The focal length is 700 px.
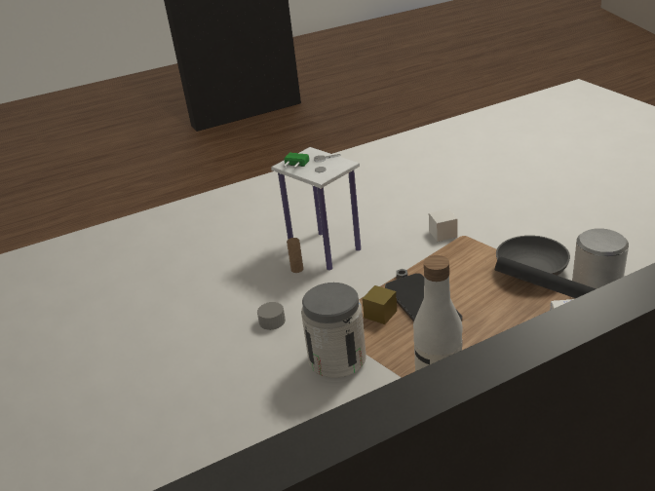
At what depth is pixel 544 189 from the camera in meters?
1.397

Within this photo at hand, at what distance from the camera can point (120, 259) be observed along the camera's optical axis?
133.1 centimetres

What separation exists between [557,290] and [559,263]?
206mm

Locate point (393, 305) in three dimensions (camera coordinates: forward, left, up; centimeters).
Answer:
(109.8, -10.3, -9.4)

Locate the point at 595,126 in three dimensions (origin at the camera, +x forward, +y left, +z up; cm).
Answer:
(162.6, -62.7, 28.0)

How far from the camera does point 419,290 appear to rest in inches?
44.90

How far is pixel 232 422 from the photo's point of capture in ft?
3.116

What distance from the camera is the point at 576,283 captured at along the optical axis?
95.7cm

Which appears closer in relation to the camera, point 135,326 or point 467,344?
point 467,344

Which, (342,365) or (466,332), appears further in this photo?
(466,332)

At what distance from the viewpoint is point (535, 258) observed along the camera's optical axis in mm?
1191

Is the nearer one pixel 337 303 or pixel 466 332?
pixel 337 303

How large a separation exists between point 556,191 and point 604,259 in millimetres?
404

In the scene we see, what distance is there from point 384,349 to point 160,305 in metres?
0.400

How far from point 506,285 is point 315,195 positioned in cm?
38.2

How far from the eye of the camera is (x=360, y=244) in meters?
1.269

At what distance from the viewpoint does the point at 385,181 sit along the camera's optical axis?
4.894 feet

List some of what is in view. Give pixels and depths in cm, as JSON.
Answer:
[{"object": "plug", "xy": [296, 160], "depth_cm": 118.8}, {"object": "cube", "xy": [379, 304], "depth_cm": 107.3}, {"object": "bowl", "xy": [536, 252], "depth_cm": 119.6}, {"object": "block", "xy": [443, 225], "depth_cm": 125.8}]
